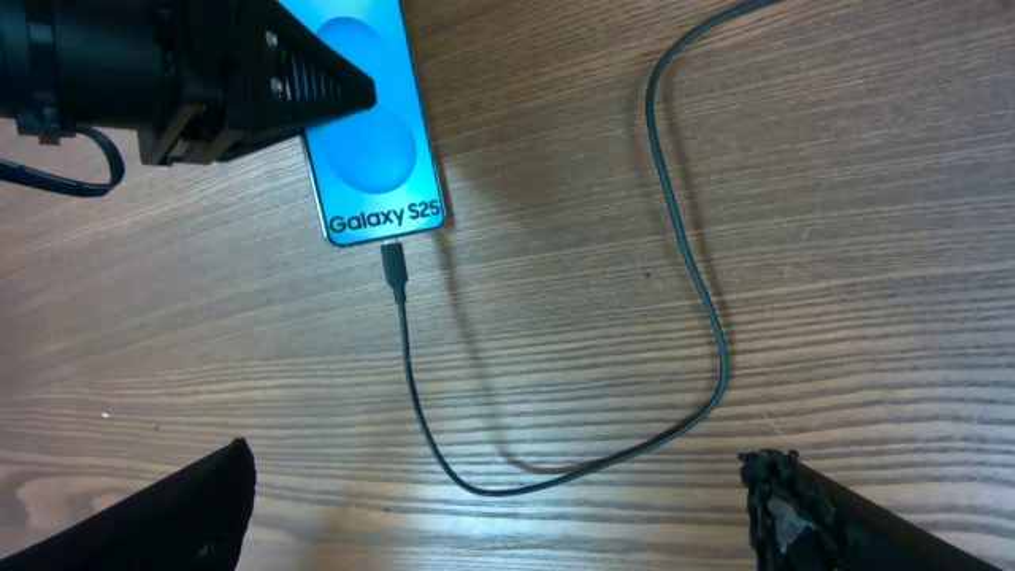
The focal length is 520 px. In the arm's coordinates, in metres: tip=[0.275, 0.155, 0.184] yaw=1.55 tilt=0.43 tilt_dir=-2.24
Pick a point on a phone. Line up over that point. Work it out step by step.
Phone: pixel (373, 143)
Going straight down, the gripper lands at: (629, 290)
Gap right in the image ~ -0.145 m
Gap up in the image ~ 0.078 m
Image right, in the arm's axes = (cos(yaw), sin(yaw)) = (cos(1.55), sin(1.55)) = (0.021, 1.000)
Image up, in the arm's axes = (-sin(yaw), cos(yaw)) = (-1.000, 0.021)
Move = gap right * image right + gap up * image up = -0.145 * (0.021, 1.000) + 0.078 * (-1.000, 0.021) = (-0.081, -0.143) m
New position = tip + move = (0.275, 0.155) + (-0.081, -0.143) = (0.194, 0.012) m
Distance to move = sqrt((-0.081)**2 + (-0.143)**2) = 0.164 m
Lined up before moving (within 0.02 m)? 0.164 >= 0.02, so no
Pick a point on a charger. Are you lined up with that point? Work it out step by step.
Charger: pixel (395, 273)
Going straight down, the gripper lands at: (629, 290)
Gap right in the image ~ -0.139 m
Gap up in the image ~ 0.001 m
Image right, in the arm's axes = (cos(yaw), sin(yaw)) = (cos(1.55), sin(1.55)) = (0.021, 1.000)
Image up, in the arm's axes = (-sin(yaw), cos(yaw)) = (-1.000, 0.021)
Move = gap right * image right + gap up * image up = -0.139 * (0.021, 1.000) + 0.001 * (-1.000, 0.021) = (-0.004, -0.139) m
New position = tip + move = (0.275, 0.155) + (-0.004, -0.139) = (0.271, 0.016) m
Distance to move = sqrt((-0.004)**2 + (-0.139)**2) = 0.139 m
Lined up (within 0.02 m)? 0.139 >= 0.02, so no
